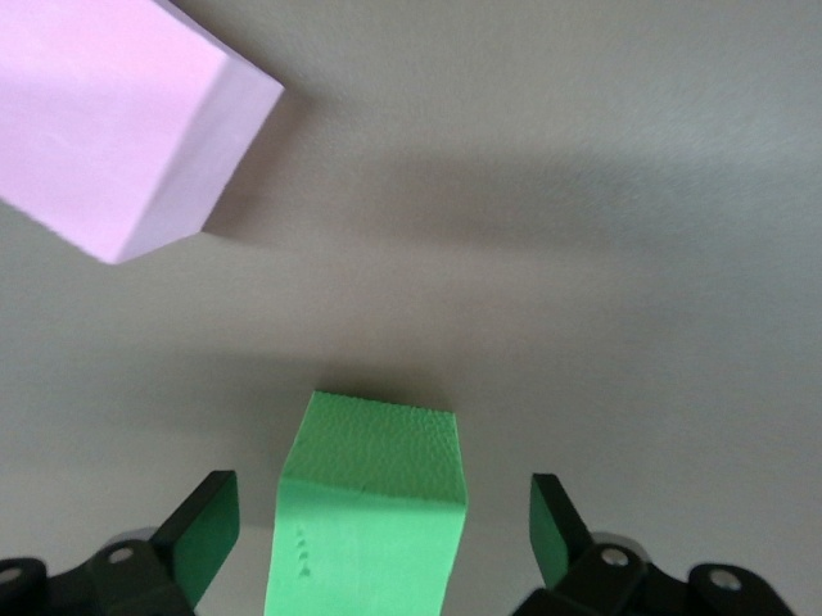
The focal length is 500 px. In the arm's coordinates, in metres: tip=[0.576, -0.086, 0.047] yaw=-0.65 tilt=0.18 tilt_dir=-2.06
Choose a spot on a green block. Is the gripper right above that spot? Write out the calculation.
Green block: at (370, 515)
Spot straight below the gripper: (383, 501)
Error right in the picture ≈ -0.005 m
Error up in the picture ≈ 0.003 m
Picture right, in the arm's axes = (cos(yaw), sin(yaw)) = (cos(-0.65), sin(-0.65)) = (0.796, -0.605)
Picture up, in the arm's axes = (-sin(yaw), cos(yaw)) = (0.605, 0.796)
Move = error right × picture right + error up × picture up = -0.005 × (0.796, -0.605) + 0.003 × (0.605, 0.796) = (-0.002, 0.005) m
Target = tip + move = (0.576, -0.086) + (-0.002, 0.005) = (0.574, -0.081) m
Length of the move = √((-0.002)² + 0.005²) = 0.005 m
Lined up (within 0.02 m)? 0.005 < 0.02, so yes
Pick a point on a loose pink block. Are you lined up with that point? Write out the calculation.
Loose pink block: at (122, 116)
Spot straight below the gripper: (383, 501)
Error right in the picture ≈ -0.058 m
Error up in the picture ≈ 0.119 m
Picture right, in the arm's axes = (cos(yaw), sin(yaw)) = (cos(-0.65), sin(-0.65)) = (0.796, -0.605)
Picture up, in the arm's axes = (-sin(yaw), cos(yaw)) = (0.605, 0.796)
Move = error right × picture right + error up × picture up = -0.058 × (0.796, -0.605) + 0.119 × (0.605, 0.796) = (0.026, 0.130) m
Target = tip + move = (0.576, -0.086) + (0.026, 0.130) = (0.602, 0.044) m
Length of the move = √(0.026² + 0.130²) = 0.133 m
Lined up (within 0.02 m)? 0.133 ≥ 0.02, so no
